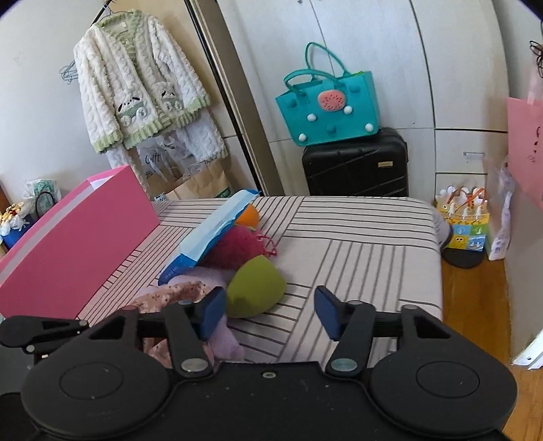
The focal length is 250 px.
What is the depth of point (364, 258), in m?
0.206
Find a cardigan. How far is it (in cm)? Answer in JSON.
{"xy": [140, 88], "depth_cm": 80.7}
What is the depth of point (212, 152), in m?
1.222
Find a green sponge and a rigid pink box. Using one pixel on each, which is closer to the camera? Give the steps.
Green sponge: pixel (257, 287), depth ≈ 17.9 cm
Rigid pink box: pixel (70, 251), depth ≈ 25.0 cm
Depths: 17.9 < 25.0
Answer: green sponge
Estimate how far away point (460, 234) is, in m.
0.802
